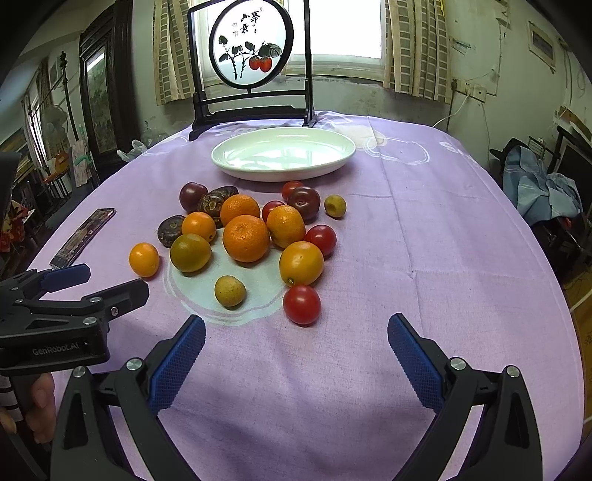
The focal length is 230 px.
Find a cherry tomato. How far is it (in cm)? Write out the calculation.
Location: (300, 301)
Endpoints: (302, 285), (302, 325)
Size in the image = 325 - 285 = 40 px
Physical size ≈ 3.0 cm
Depth = focal length * physical size / size in the image = 230 * 3.0 / 40 = 17.2 cm
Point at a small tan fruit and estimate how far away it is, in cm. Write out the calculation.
Location: (229, 289)
Endpoints: (217, 279), (240, 302)
Size in the image = sqrt((240 - 217)^2 + (302 - 279)^2) = 33 px
Physical size ≈ 2.7 cm
Depth = focal length * physical size / size in the image = 230 * 2.7 / 33 = 18.8 cm
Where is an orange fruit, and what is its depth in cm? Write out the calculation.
Location: (245, 238)
Endpoints: (222, 238), (269, 238)
Size in the image = 269 - 222 = 47 px
Physical size ≈ 4.4 cm
Depth = focal length * physical size / size in the image = 230 * 4.4 / 47 = 21.5 cm
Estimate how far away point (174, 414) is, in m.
0.115
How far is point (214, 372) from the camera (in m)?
0.143
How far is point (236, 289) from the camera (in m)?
0.176
